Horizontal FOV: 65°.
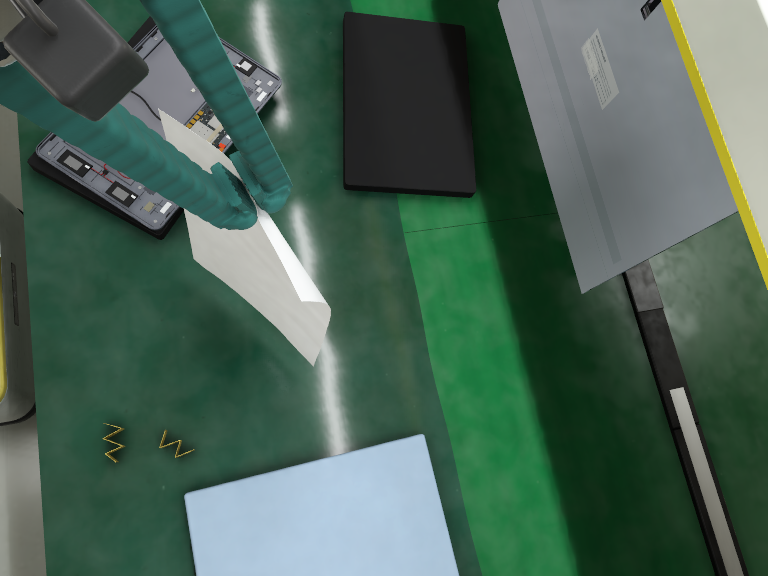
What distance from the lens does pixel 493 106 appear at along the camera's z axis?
3.193 ft

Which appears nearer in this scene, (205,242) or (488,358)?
(205,242)

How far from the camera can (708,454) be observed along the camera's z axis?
0.868m

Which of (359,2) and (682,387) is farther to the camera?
(359,2)

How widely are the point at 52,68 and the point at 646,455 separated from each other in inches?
35.09

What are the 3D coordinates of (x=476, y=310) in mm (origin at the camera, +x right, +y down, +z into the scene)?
(134, 33, 870)

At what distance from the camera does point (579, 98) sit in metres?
0.686

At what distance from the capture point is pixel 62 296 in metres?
0.768

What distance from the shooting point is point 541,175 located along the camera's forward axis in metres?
0.954

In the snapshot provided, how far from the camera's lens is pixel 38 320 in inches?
29.70

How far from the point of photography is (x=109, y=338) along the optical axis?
76.4cm

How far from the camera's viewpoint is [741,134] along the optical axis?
14.81 inches

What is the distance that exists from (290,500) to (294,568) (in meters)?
0.077

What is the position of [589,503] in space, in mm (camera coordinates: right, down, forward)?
(282, 296, 823)

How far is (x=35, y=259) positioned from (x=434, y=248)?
536mm

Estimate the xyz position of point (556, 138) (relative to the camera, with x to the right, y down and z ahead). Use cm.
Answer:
(21.4, -18.5, 74.4)

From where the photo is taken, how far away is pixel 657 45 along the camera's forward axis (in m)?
0.556

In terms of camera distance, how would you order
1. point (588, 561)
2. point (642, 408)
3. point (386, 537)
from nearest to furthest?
1. point (386, 537)
2. point (588, 561)
3. point (642, 408)

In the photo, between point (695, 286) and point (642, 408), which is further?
point (695, 286)

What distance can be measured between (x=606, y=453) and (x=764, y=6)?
2.112ft

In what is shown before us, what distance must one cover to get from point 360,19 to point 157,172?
69.8 cm

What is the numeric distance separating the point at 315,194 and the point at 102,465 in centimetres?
44.9

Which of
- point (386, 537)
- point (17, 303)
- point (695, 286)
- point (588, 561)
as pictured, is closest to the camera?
point (386, 537)
